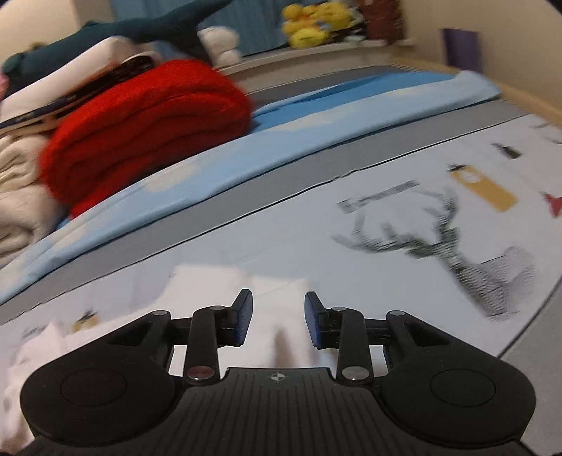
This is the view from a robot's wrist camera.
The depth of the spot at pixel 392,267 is 24.8 cm.
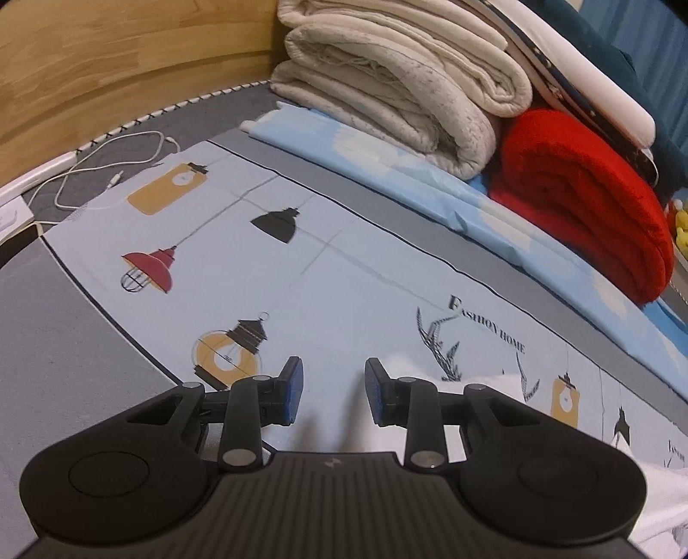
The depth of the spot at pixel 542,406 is 31.1 cm.
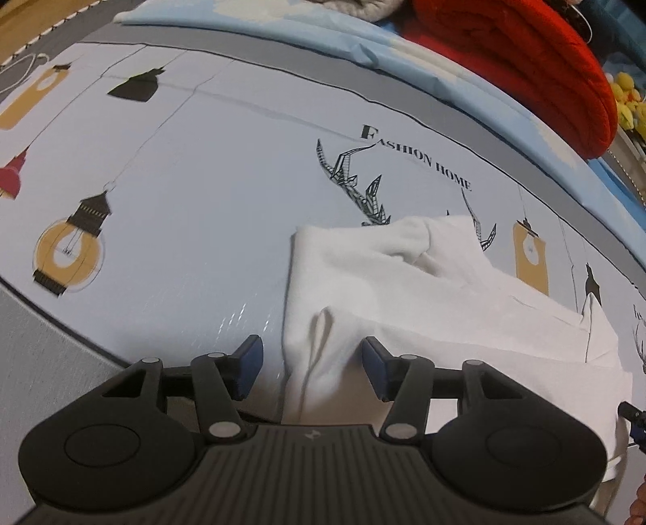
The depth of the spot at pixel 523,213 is 28.7 cm.
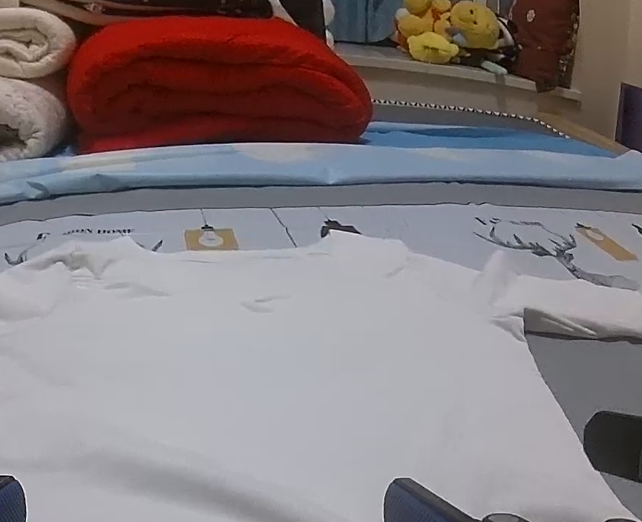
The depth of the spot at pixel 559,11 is 157.1 cm.
